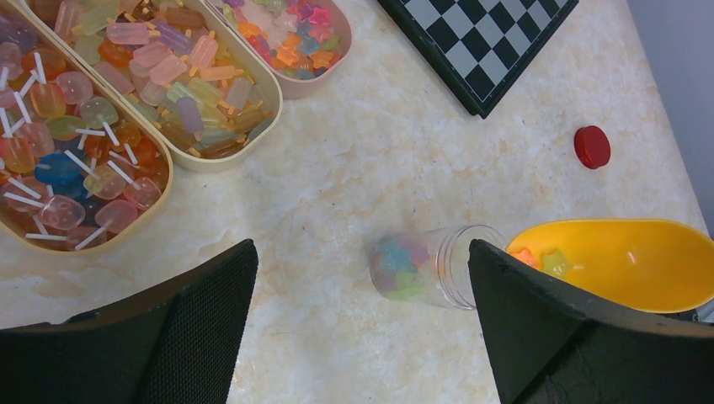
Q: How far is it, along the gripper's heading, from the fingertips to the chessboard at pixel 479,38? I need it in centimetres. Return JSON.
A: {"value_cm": 36.2}
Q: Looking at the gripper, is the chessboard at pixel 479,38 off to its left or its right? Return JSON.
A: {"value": "right"}
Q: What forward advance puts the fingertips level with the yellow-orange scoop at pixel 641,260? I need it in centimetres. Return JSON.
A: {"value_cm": 4.3}
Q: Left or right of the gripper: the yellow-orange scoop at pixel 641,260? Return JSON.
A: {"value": "right"}
